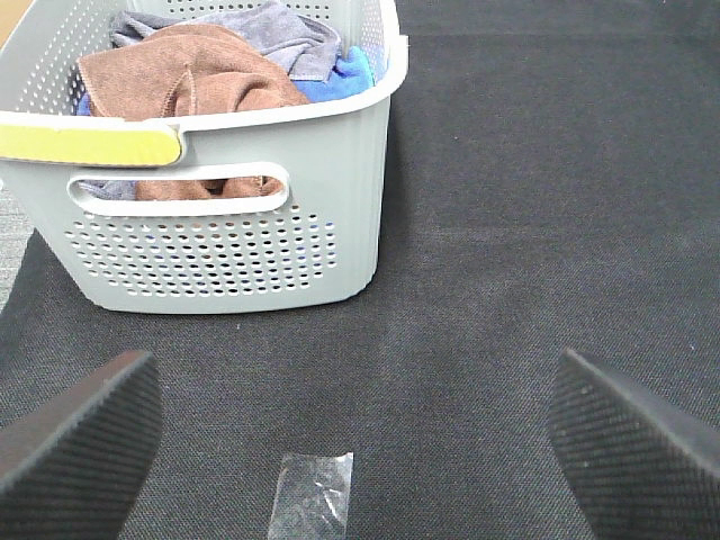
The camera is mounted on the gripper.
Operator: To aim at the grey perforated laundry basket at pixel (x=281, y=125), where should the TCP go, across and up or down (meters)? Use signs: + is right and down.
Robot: (-0.036, -0.029)
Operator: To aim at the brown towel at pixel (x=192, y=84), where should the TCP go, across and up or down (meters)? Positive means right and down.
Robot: (-0.109, -0.040)
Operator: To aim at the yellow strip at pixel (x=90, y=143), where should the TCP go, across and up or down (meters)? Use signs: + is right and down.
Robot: (-0.130, -0.021)
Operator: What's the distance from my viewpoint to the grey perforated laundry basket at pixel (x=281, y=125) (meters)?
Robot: 0.285
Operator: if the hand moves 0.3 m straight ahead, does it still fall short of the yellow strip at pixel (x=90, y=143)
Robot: no
